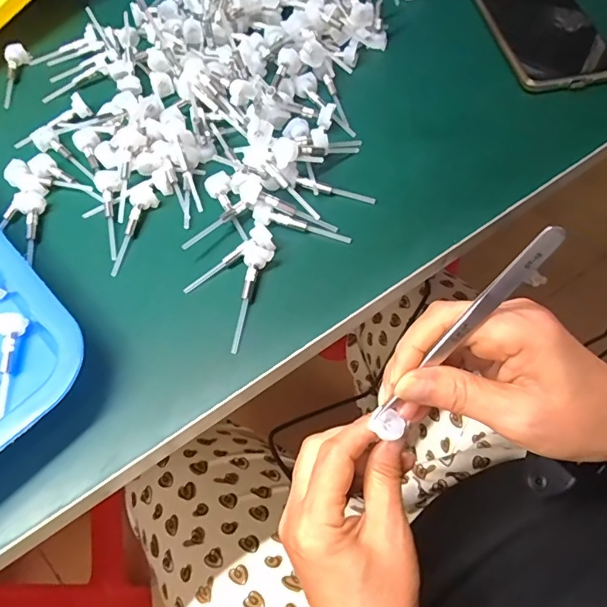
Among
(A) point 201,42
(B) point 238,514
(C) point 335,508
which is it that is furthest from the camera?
(B) point 238,514

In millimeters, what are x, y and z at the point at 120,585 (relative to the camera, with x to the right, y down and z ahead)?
(-299, 462, 762)

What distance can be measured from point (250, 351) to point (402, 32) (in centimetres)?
32.9

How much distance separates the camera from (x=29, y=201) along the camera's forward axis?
0.333 m

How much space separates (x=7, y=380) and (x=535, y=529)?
0.348m

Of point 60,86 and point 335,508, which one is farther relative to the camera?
point 60,86

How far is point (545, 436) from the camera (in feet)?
0.708

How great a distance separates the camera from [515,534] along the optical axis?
1.079 feet

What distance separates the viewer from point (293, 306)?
29.1cm

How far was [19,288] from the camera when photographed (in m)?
0.273

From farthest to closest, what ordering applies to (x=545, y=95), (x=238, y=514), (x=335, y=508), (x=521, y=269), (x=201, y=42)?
(x=238, y=514)
(x=201, y=42)
(x=545, y=95)
(x=335, y=508)
(x=521, y=269)

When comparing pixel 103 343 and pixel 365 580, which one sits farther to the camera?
pixel 103 343

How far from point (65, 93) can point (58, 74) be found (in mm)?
35

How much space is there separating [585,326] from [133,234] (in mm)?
1088

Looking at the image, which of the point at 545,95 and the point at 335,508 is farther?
the point at 545,95

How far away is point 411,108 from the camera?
1.201ft

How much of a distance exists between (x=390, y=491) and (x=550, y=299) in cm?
98.2

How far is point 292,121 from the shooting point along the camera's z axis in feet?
1.131

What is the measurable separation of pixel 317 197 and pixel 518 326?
16.1 centimetres

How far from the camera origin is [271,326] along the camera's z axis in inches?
11.19

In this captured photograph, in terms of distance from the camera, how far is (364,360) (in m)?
0.599

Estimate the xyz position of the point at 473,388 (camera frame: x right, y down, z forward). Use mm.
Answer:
(82, 41, 228)

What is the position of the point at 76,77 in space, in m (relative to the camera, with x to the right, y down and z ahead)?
(-0.194, -0.193, 0.397)
